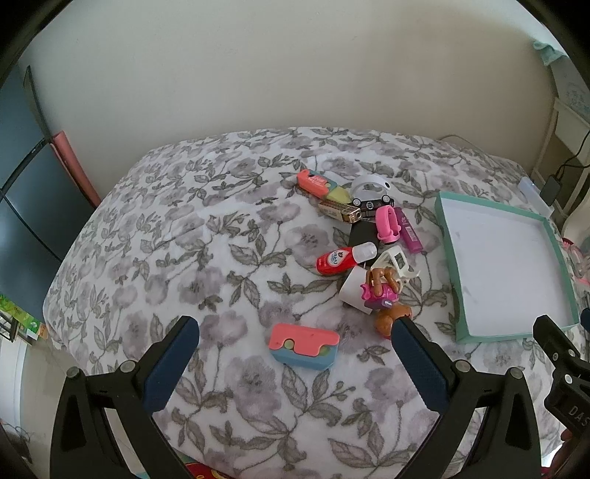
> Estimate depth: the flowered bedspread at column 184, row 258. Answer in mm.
approximately 328 mm
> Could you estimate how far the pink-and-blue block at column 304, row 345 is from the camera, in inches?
approximately 8.4 in
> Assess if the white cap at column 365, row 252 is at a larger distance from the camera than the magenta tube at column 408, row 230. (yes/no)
no
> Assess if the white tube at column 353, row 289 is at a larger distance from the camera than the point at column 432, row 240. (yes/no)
no
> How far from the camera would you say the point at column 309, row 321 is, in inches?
approximately 9.8 in
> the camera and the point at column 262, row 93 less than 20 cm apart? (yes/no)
no
